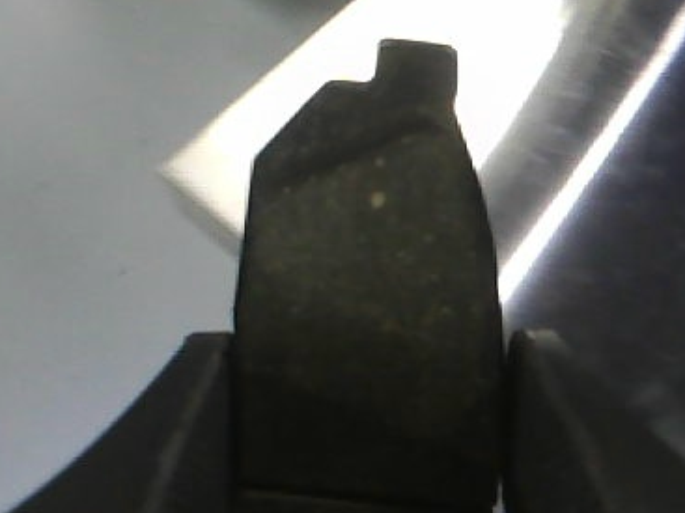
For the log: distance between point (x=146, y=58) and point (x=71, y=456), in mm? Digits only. 646
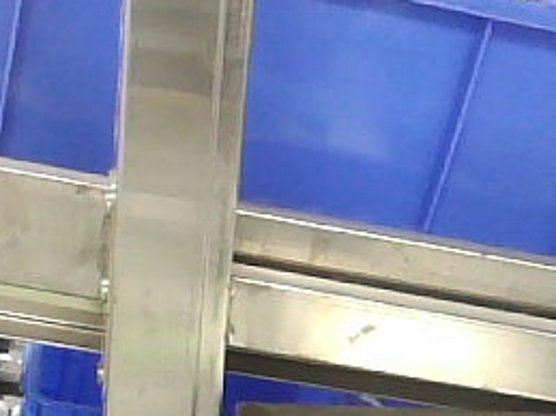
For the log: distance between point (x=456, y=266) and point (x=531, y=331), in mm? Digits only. 56
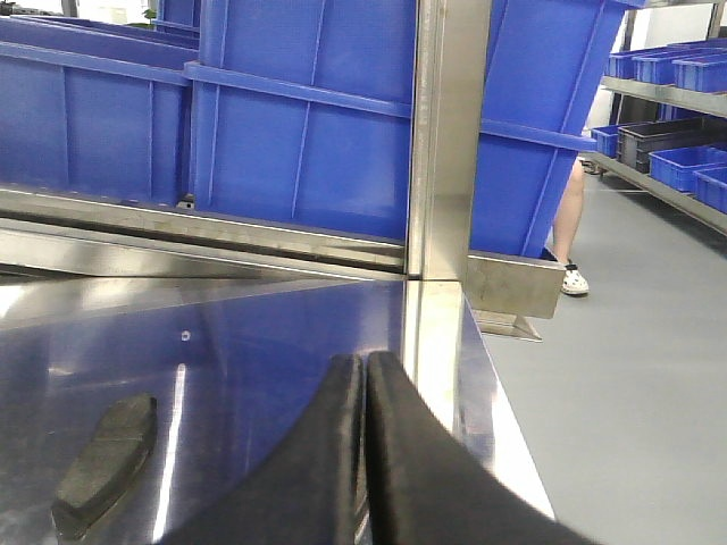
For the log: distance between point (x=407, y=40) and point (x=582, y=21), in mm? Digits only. 197
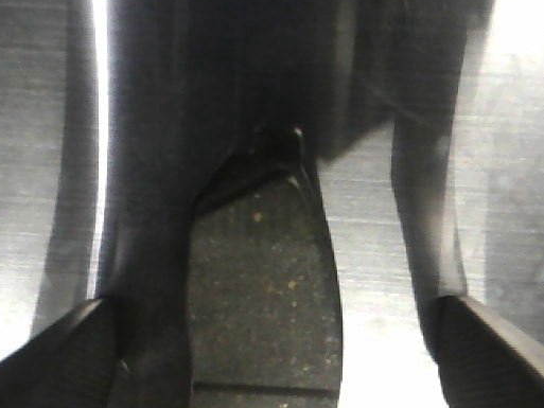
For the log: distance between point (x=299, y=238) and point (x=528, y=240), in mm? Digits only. 59
